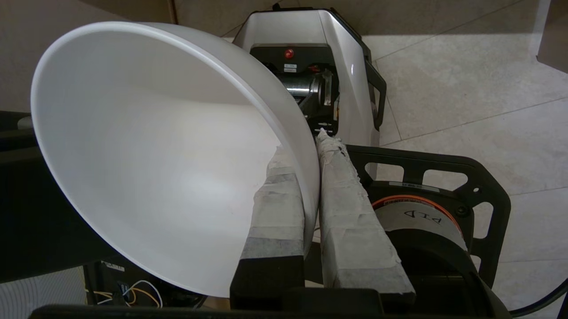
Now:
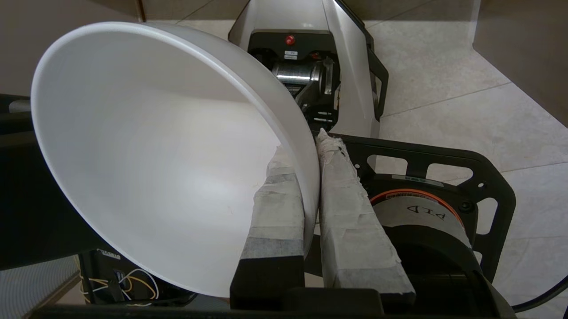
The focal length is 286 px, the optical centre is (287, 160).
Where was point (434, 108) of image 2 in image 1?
[487, 123]
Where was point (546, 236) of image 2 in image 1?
out of view
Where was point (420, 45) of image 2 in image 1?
[476, 58]
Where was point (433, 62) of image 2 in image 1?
[489, 75]
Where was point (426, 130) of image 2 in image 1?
[478, 146]
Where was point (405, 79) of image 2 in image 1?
[458, 93]
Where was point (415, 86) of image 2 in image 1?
[467, 100]
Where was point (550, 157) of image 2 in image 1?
out of view
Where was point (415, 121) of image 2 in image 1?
[466, 136]
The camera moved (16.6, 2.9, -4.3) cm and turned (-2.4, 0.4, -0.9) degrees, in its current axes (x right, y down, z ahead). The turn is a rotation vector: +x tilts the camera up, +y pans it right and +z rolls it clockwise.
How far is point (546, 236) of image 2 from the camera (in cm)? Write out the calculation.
Match in image 1: out of view, so can't triangulate
Depth ≈ 114.3 cm
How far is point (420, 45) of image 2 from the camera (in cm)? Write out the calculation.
Match in image 1: (476, 58)
Lens distortion: small
Without the rotation = (476, 58) rotated by (2.4, -0.4, 0.9) degrees = (478, 48)
Parallax in x = 478 - 420 = 58 px
Pixels from centre = 478 - 287 = 191 px
Depth = (focal length · move right - pixels from centre · move ahead) / parallax = (286 · 16.6 - 191 · (-4.3)) / 58 = (4747.6 - (-821.3)) / 58 = 5568.9 / 58 = 96.0 cm
